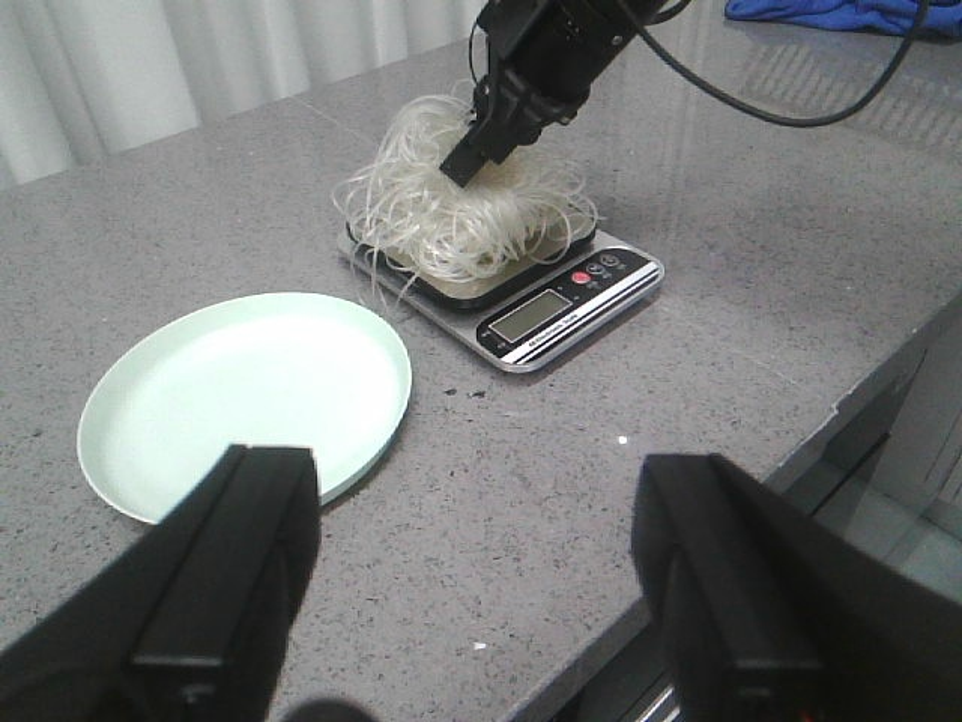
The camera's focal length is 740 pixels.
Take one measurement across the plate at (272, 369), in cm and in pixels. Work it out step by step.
Real size: about 18.1 cm
Edges: (80, 423), (409, 385)
Size in the image = sqrt((409 - 80)^2 + (423 - 385)^2) = 331 px
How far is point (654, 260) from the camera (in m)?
0.499
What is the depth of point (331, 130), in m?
0.746
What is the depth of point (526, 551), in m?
0.355
